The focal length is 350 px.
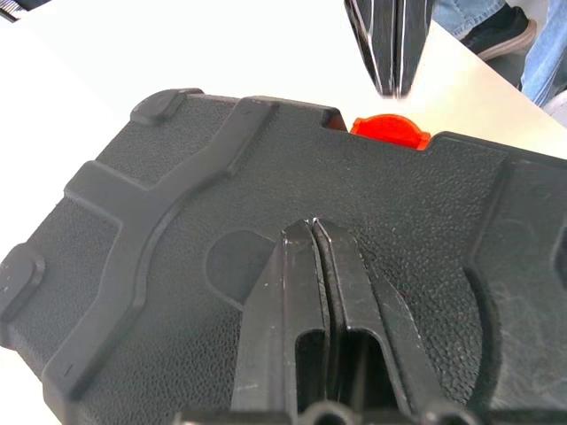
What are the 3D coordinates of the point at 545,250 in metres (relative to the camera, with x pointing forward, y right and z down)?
(0.089, 0.067, 0.009)

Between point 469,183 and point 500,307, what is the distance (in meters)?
0.040

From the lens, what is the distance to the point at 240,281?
0.359 feet

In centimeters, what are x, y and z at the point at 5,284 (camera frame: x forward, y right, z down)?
(14.5, -11.7, 3.0)

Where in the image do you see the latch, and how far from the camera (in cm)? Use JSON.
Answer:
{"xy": [390, 133], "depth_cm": 13.1}

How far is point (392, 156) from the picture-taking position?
122mm

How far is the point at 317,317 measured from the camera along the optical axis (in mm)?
61

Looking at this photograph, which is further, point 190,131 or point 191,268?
point 190,131

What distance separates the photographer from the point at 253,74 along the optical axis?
0.253 m

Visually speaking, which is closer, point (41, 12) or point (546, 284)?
point (546, 284)

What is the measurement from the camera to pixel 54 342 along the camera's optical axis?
0.408ft

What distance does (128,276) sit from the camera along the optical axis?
0.410 ft

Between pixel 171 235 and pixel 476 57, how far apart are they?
199 millimetres

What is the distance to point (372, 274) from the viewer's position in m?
0.078

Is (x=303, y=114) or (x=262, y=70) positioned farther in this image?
(x=262, y=70)

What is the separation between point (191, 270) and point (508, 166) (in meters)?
0.107

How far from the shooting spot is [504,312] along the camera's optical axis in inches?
3.44
